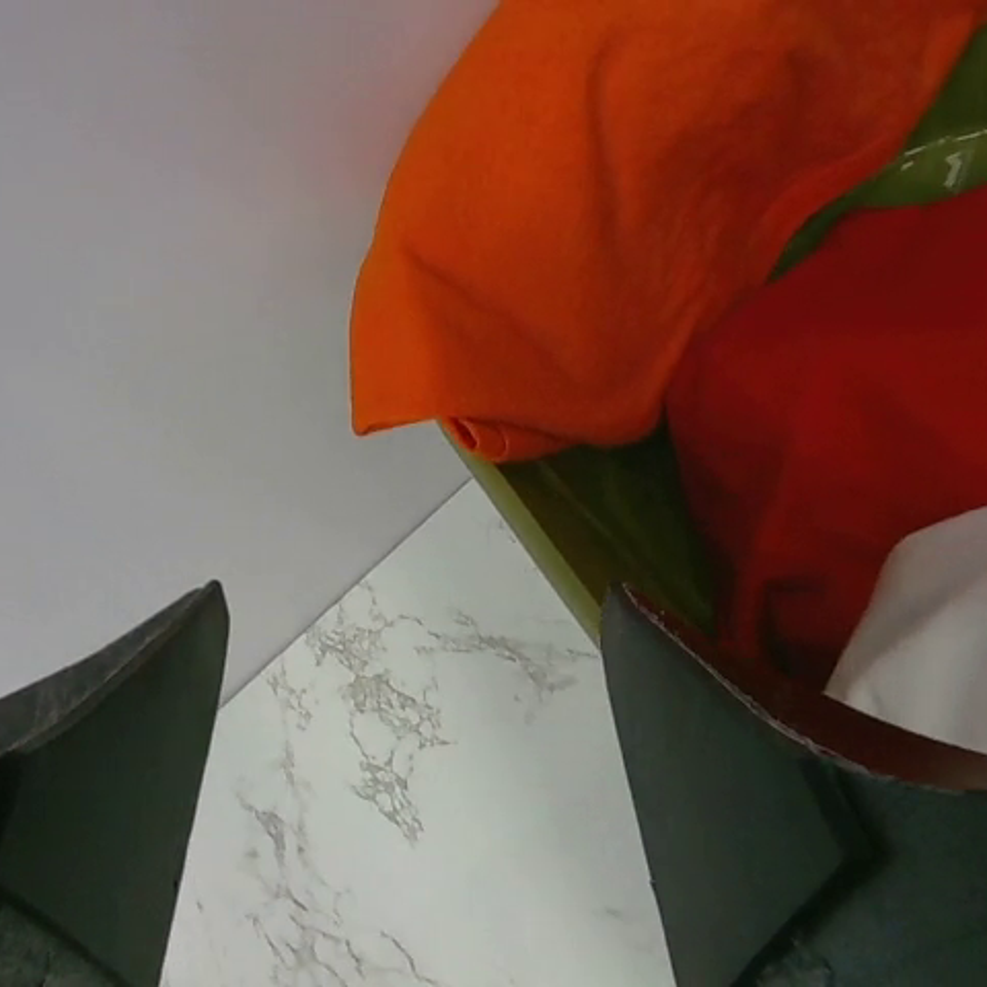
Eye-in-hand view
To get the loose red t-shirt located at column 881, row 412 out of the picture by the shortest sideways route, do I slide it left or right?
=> Right
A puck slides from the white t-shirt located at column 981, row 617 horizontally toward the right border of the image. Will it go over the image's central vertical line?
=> No
